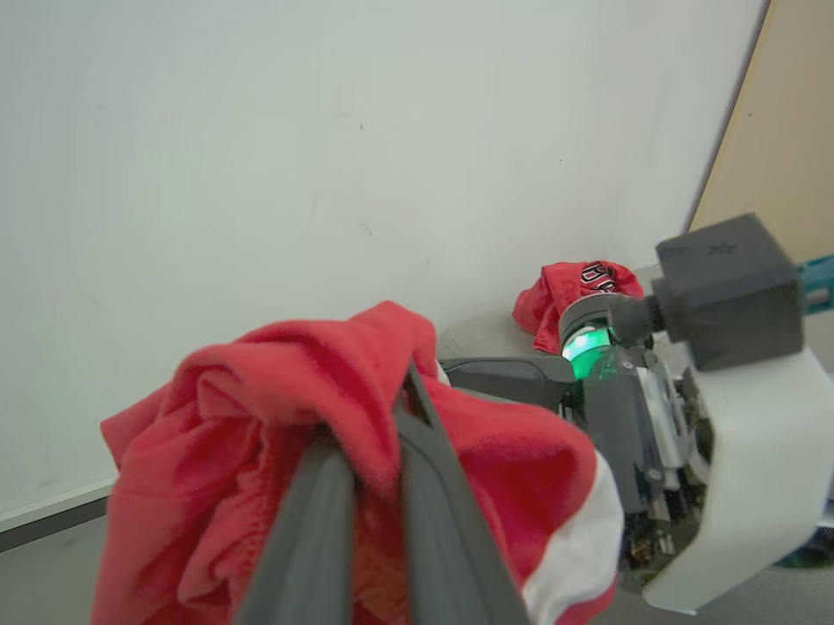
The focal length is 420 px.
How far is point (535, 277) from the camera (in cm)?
109.9
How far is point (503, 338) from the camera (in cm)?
61.3
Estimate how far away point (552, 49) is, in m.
0.816
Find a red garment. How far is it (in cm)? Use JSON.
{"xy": [572, 280], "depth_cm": 52.6}
